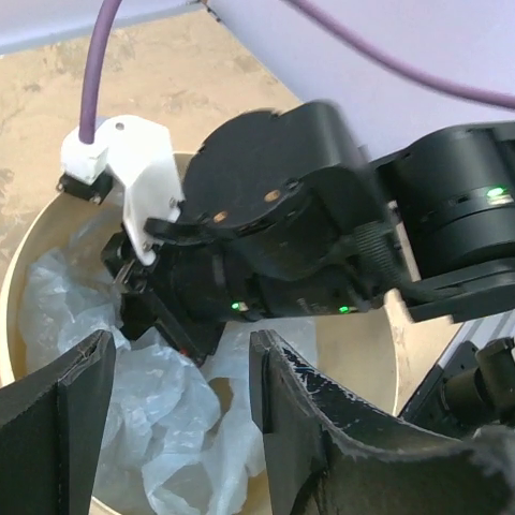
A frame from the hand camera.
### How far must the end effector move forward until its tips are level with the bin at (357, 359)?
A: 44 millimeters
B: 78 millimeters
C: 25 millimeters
B: 78 millimeters

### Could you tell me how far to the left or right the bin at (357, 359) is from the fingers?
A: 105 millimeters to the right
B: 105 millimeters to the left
A: 105 millimeters to the right

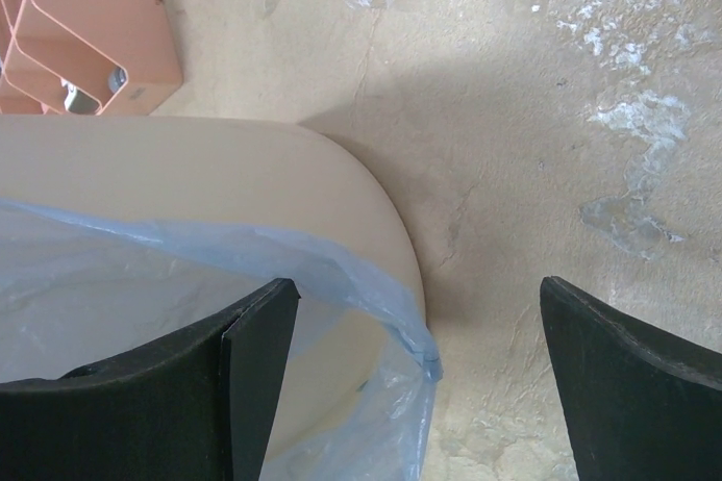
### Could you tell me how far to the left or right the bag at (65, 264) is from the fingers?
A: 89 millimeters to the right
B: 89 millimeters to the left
B: 89 millimeters to the left

